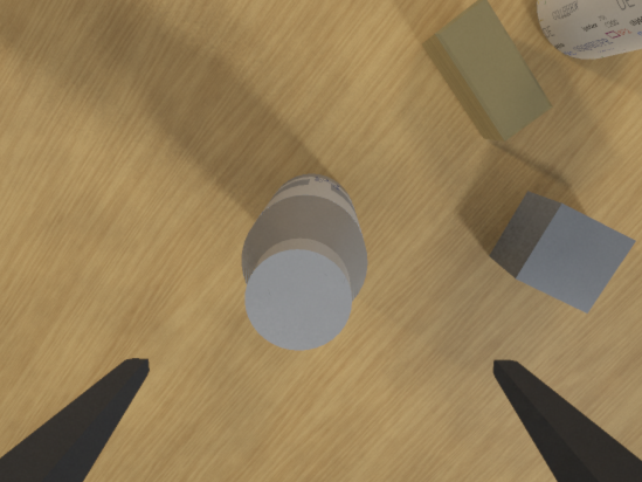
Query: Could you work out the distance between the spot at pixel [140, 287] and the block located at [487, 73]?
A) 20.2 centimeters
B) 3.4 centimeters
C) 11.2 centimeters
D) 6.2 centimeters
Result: A) 20.2 centimeters
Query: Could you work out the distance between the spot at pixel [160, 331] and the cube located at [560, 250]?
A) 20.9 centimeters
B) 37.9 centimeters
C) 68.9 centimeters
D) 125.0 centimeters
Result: A) 20.9 centimeters
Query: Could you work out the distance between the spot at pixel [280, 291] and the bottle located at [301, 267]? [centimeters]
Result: 0.9 centimeters.
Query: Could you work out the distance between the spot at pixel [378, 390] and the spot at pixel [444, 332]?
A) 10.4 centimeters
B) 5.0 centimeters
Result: B) 5.0 centimeters
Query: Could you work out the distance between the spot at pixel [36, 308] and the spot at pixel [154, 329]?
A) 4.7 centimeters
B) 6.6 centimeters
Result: B) 6.6 centimeters
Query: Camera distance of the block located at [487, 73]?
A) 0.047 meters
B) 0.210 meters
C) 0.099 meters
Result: B) 0.210 meters
